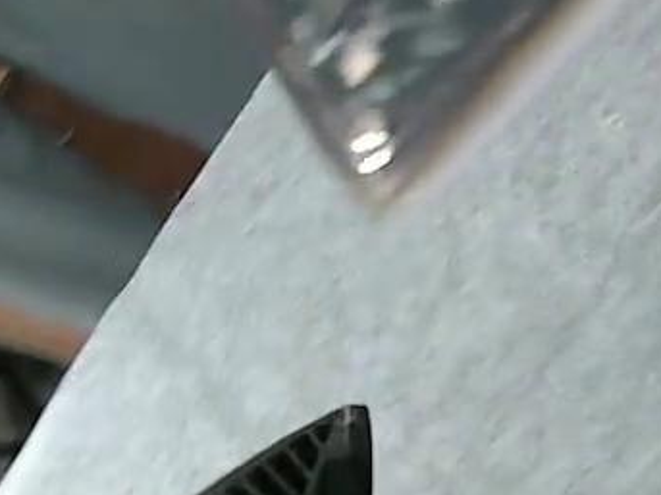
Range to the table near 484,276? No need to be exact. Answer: about 40 centimetres
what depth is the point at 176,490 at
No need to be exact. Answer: about 49 centimetres
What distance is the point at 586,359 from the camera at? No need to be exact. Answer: about 35 centimetres
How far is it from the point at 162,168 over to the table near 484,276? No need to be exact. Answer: about 85 centimetres
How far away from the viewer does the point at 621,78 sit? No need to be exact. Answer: about 39 centimetres
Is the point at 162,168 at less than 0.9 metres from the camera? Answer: no
